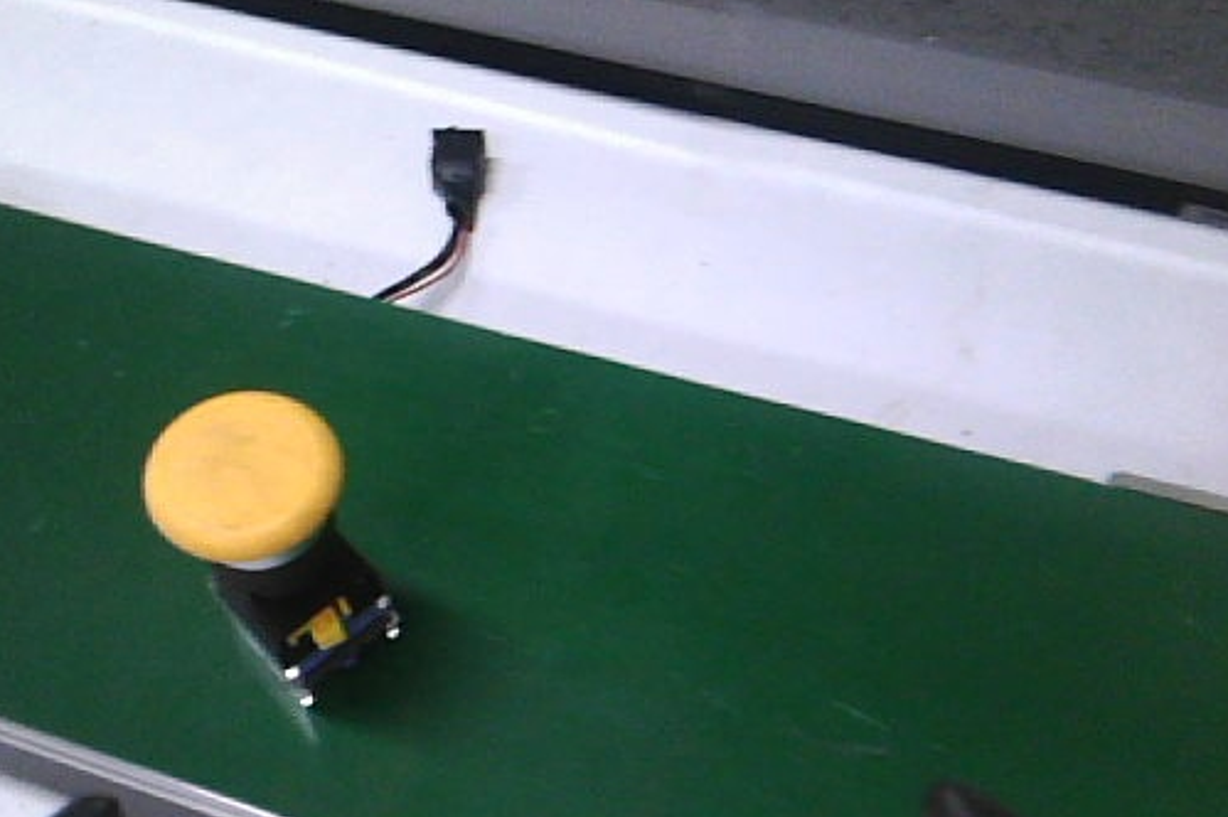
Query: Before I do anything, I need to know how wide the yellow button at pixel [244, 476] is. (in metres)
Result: 0.036 m.
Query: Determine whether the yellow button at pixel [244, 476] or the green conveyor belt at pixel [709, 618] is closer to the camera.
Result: The yellow button.
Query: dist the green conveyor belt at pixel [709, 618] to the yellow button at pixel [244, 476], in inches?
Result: 4.9 in.
